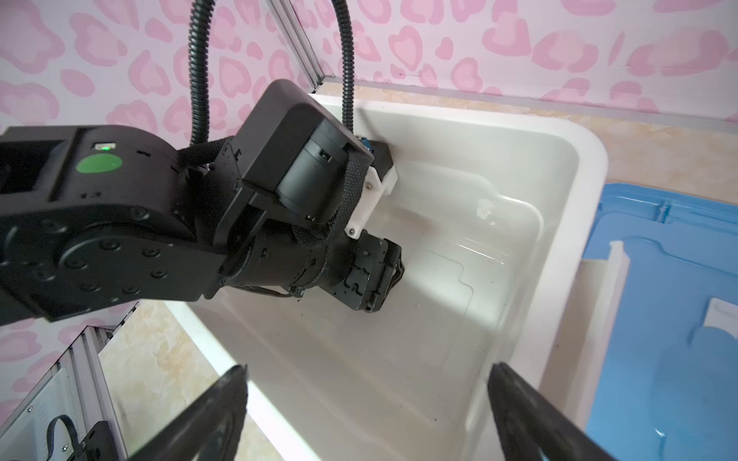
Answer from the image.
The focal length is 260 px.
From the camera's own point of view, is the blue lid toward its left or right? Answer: right
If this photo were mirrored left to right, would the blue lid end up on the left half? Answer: yes
